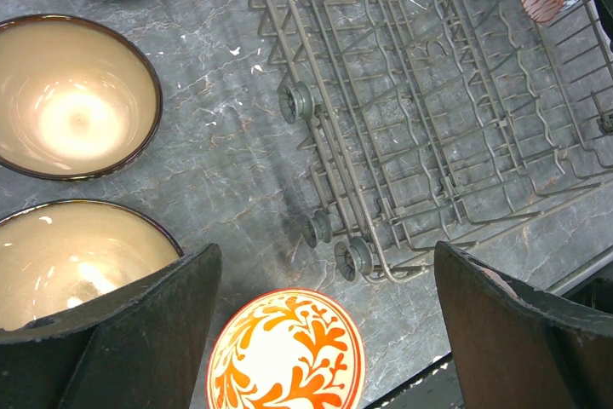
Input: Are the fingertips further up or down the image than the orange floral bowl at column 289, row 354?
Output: Up.
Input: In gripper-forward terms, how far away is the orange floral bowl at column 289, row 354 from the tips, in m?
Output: 0.017 metres.
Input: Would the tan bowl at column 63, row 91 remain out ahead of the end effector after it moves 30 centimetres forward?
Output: Nope.
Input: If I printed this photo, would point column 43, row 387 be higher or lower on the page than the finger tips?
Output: Lower.
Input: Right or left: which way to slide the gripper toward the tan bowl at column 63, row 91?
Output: Left.
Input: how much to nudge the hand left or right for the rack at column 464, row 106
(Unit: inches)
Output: 6.5 inches to the right.
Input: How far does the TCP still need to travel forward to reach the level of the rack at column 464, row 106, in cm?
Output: 29.2 centimetres.
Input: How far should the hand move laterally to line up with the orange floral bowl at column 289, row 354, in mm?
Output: 32 millimetres to the left.
